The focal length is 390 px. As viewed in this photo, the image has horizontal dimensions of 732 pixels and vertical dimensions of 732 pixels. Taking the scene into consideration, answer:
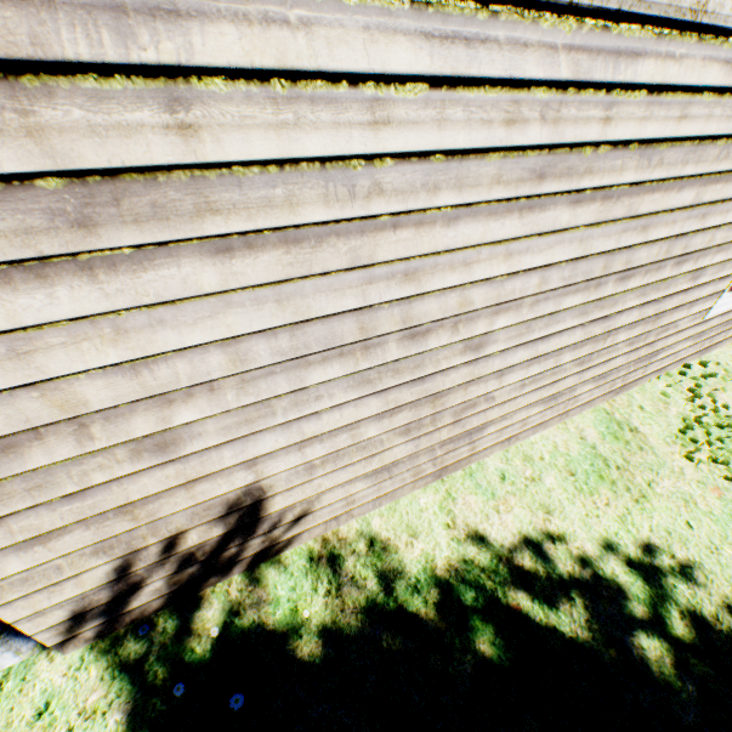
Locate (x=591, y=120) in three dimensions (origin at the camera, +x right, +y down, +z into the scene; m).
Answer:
(1.16, -1.26, 2.02)

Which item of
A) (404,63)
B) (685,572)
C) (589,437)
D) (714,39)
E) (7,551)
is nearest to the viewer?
(404,63)

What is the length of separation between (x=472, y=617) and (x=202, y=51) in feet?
12.2

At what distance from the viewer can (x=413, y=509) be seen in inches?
146

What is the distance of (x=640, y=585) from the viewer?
331 centimetres

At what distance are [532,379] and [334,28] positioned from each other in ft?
10.1

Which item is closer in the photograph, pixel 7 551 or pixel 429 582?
pixel 7 551

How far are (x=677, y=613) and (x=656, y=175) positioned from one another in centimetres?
342

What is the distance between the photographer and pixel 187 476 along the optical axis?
7.18 ft

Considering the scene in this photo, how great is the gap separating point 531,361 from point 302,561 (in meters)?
2.60

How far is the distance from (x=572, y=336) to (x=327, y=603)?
3.05 m

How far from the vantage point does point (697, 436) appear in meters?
4.70

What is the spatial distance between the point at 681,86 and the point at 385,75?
1.91 metres

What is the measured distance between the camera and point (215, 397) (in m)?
1.94

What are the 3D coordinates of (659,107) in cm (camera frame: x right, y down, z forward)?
(165, -145, 220)

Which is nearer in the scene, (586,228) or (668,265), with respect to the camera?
(586,228)

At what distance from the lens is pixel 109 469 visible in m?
1.90

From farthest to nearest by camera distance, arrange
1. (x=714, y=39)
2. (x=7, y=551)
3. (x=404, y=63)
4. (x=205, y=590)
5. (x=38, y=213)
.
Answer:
(x=205, y=590)
(x=714, y=39)
(x=7, y=551)
(x=404, y=63)
(x=38, y=213)

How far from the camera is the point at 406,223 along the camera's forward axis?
1860 mm

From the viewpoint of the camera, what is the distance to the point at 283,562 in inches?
128

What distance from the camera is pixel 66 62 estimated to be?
1.04 m

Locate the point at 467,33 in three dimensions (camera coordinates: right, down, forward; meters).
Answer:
(0.38, -1.24, 1.48)
